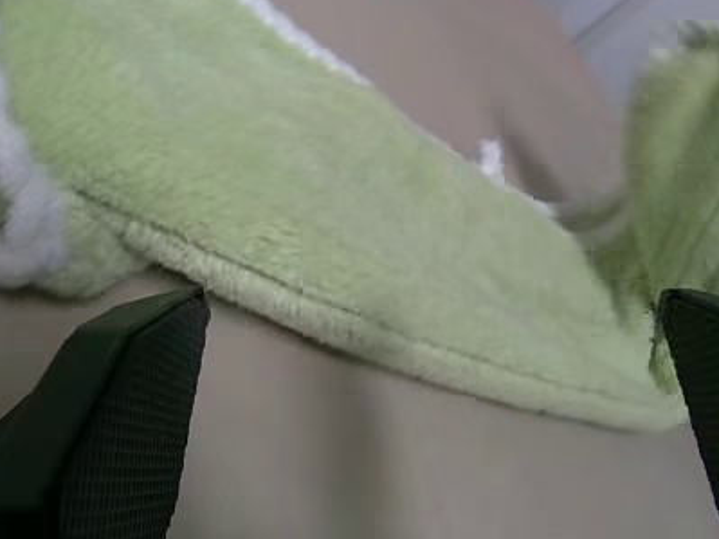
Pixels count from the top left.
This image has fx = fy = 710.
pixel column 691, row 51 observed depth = 28 cm
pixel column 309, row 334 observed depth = 18 cm
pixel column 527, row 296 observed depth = 28 cm
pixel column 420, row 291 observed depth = 22 cm
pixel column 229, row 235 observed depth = 17 cm
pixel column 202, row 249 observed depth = 16 cm
